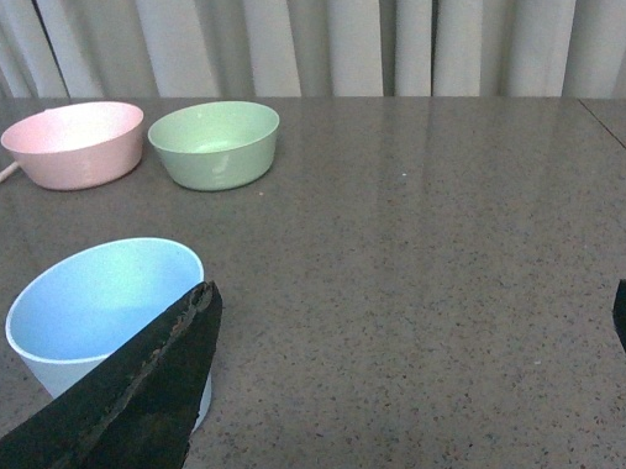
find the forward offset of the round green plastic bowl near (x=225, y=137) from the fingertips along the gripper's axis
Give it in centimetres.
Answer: 38.4 centimetres.
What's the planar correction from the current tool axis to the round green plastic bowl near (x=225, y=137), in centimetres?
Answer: 15.3 centimetres to the left, 14.5 centimetres down.
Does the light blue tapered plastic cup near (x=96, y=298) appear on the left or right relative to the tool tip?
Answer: Left.
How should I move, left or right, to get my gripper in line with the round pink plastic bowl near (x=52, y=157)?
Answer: Left.
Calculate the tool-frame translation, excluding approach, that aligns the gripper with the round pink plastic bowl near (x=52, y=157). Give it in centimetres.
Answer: 26.7 centimetres to the left, 11.5 centimetres down.
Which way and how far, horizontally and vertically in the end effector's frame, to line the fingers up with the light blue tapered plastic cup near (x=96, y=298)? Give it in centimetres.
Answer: 13.8 centimetres to the left, 9.7 centimetres down.
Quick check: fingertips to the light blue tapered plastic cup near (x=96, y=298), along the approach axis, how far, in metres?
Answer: 0.100 metres.
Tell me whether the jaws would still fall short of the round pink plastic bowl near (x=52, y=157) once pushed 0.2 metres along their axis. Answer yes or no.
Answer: Yes.
